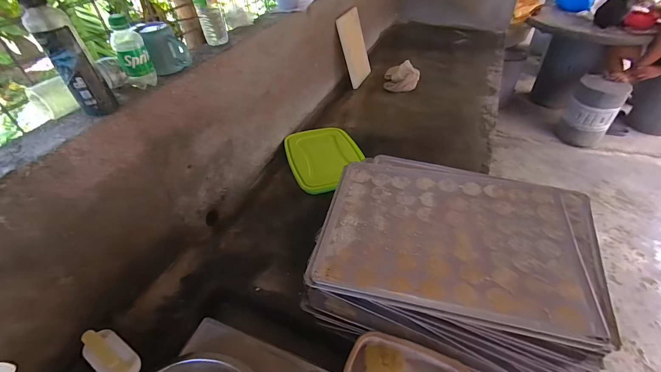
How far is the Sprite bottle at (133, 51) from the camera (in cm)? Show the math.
Edges: (114, 13), (145, 88)
Real size ≈ 15.2 cm
Apparent size = √((145 - 114)² + (88 - 13)²) = 81 px
Focal length ≈ 320 px
Distance = focal length × real size / apparent size = 320 × 15.2 / 81 = 60.0 cm
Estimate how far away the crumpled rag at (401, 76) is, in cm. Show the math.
Edges: (384, 76), (420, 76)
Real size ≈ 15.9 cm
Apparent size = 420 - 384 = 36 px
Distance = focal length × real size / apparent size = 320 × 15.9 / 36 = 141.3 cm
